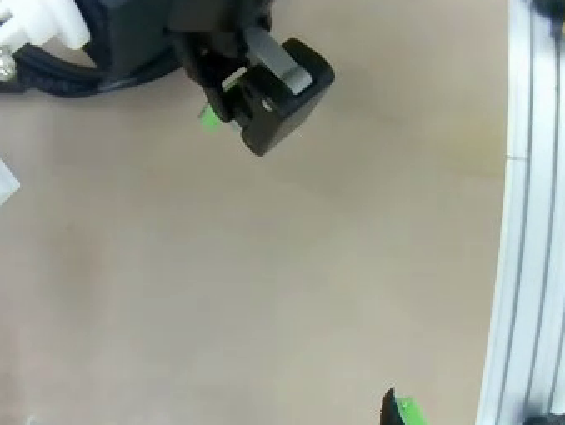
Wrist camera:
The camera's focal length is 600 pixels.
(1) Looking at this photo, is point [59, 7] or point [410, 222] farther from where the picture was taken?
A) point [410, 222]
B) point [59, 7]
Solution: A)
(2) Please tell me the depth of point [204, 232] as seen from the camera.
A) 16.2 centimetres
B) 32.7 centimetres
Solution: B)
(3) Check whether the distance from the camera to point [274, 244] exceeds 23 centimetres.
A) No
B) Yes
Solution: B)
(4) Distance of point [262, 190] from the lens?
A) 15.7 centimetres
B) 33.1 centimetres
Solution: B)
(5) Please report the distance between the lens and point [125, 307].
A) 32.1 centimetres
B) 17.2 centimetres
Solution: A)
